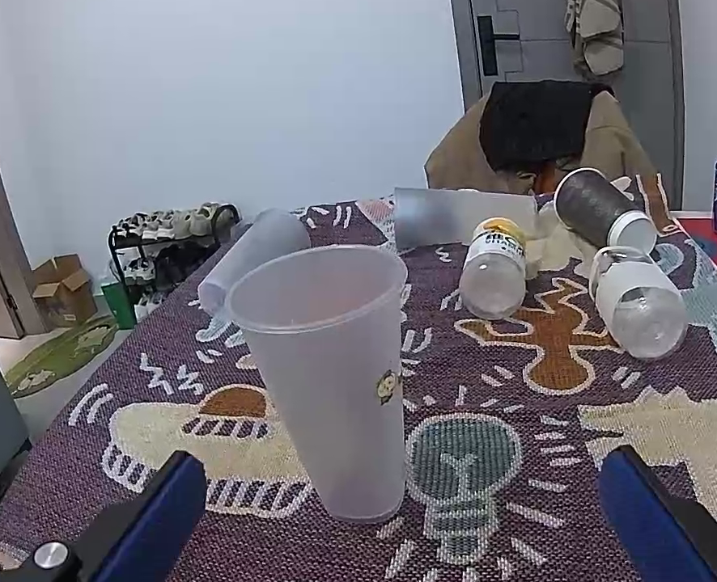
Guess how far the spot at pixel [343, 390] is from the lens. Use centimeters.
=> roughly 23 cm
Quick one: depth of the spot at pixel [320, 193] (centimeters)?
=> roughly 212 cm
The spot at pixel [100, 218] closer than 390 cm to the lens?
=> yes
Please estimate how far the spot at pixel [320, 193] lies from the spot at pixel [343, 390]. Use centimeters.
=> roughly 195 cm
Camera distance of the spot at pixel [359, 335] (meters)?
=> roughly 0.21 m
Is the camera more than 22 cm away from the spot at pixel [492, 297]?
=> yes
